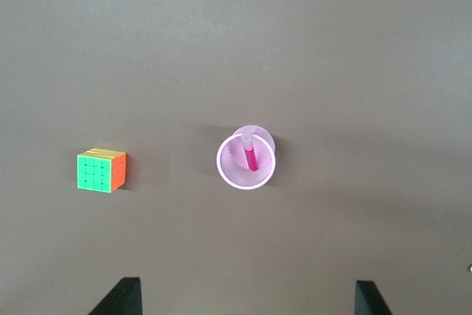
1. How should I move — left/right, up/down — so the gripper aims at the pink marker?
30 millimeters to the left, then 68 millimeters up
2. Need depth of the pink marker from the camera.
584 millimeters
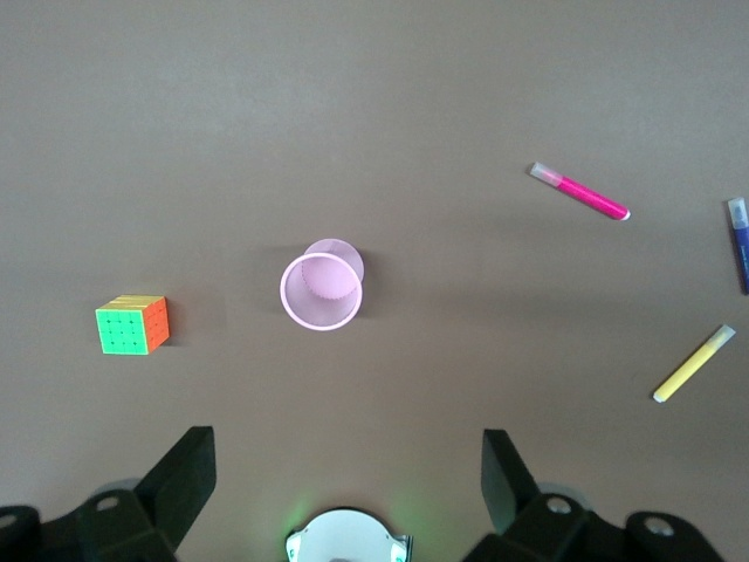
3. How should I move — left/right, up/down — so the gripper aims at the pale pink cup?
64 millimeters to the left, then 27 millimeters up
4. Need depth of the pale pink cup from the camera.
591 millimeters
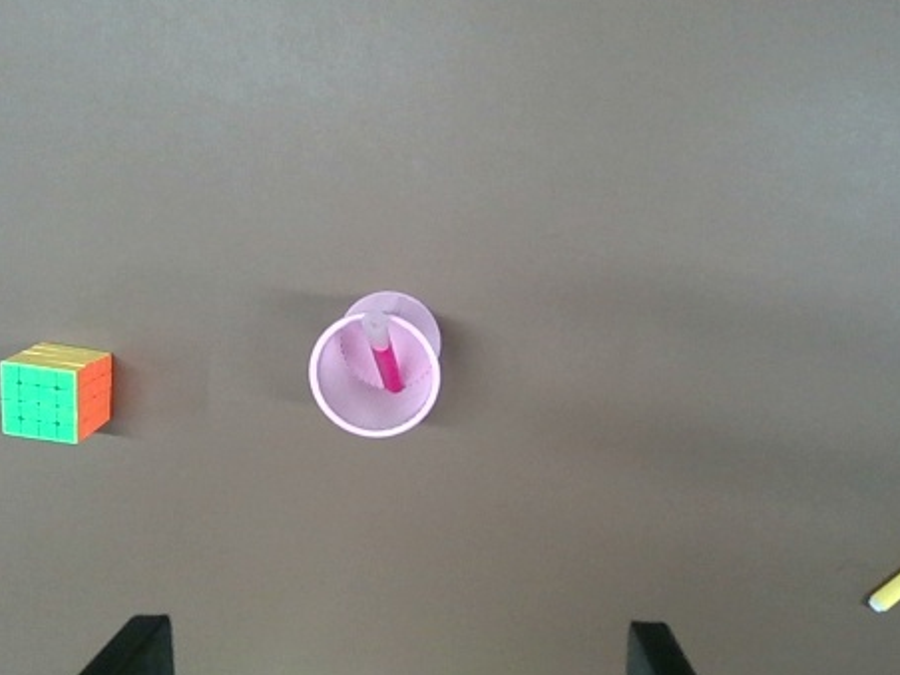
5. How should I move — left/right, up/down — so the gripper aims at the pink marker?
39 millimeters to the left, then 66 millimeters up
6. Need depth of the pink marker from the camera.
512 millimeters
